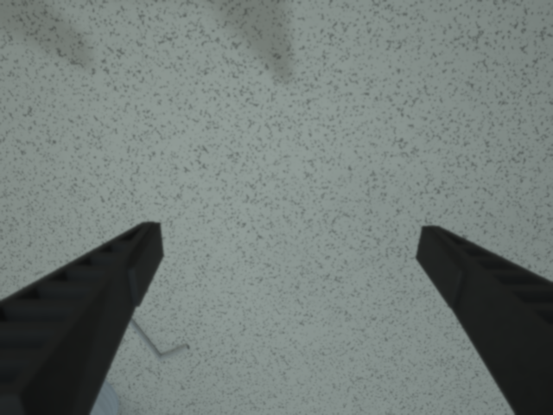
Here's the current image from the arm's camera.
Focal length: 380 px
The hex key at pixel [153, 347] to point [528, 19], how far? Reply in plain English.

About 32.1 cm.

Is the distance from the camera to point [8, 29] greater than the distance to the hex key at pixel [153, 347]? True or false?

False

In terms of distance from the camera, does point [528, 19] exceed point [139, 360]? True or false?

False

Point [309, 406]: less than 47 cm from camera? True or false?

True

